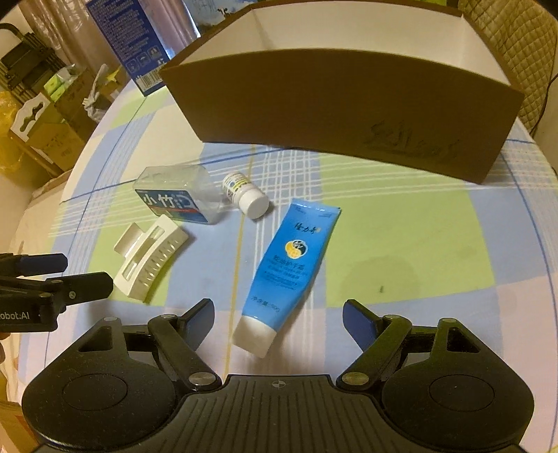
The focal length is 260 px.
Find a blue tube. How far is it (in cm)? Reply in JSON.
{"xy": [287, 272], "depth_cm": 20.0}
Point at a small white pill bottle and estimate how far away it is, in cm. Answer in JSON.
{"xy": [246, 194], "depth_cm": 23.0}
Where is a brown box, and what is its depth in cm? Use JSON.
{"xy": [348, 104], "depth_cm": 19.3}
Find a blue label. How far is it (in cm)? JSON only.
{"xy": [178, 200], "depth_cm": 22.9}
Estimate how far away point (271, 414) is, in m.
0.046
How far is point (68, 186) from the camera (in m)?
0.391
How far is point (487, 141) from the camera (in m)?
0.156
